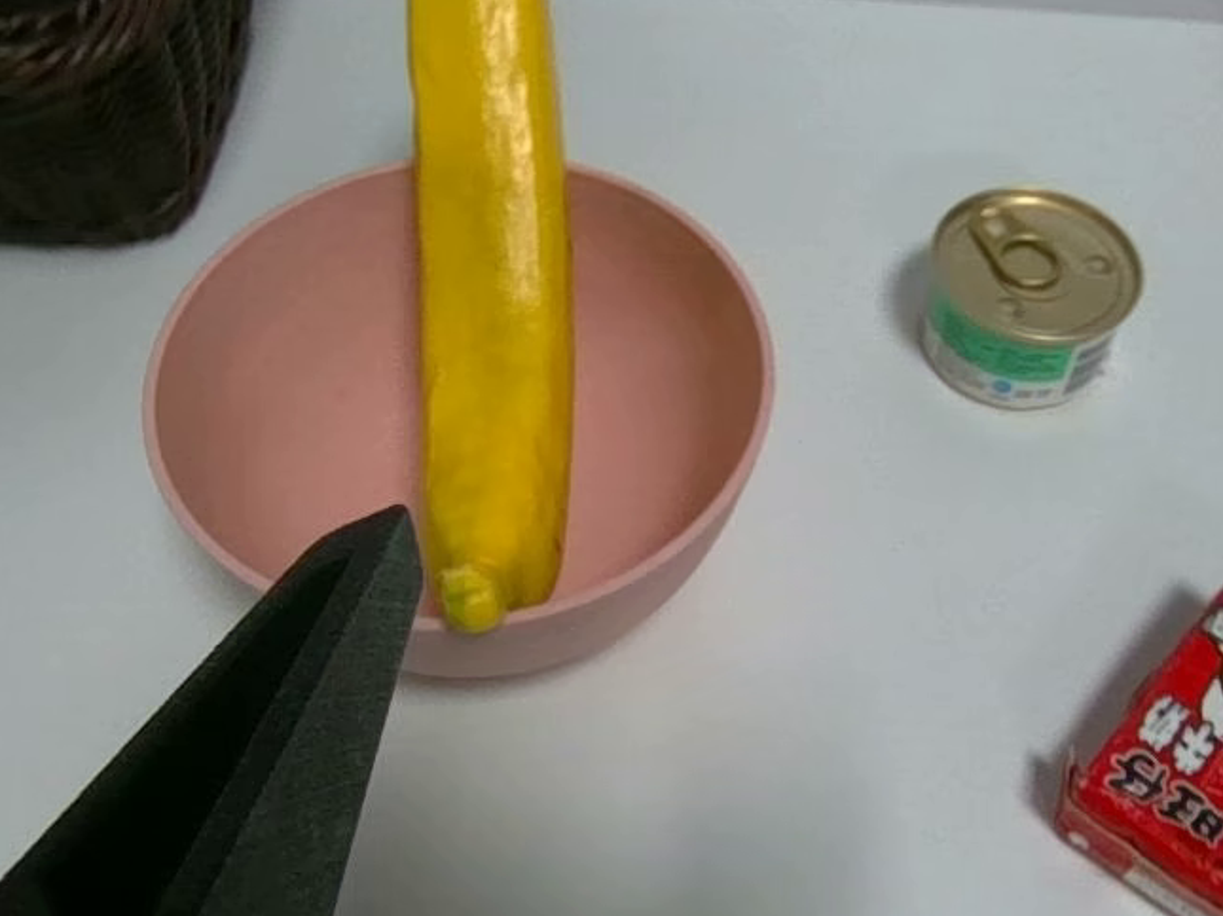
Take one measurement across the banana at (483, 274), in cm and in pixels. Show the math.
Actual size ~ 3.8 cm
Opposite edges: (418, 276), (572, 272)
Apparent size = sqrt((572 - 418)**2 + (276 - 272)**2) = 154 px
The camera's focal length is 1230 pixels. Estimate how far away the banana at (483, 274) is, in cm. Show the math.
Depth = focal length * actual size / apparent size = 1230 * 3.8 / 154 = 30.4 cm
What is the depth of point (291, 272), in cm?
34.4
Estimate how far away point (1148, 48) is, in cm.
52.2
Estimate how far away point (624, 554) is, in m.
0.357
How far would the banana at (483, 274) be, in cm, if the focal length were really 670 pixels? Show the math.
Depth = focal length * actual size / apparent size = 670 * 3.8 / 154 = 16.5 cm
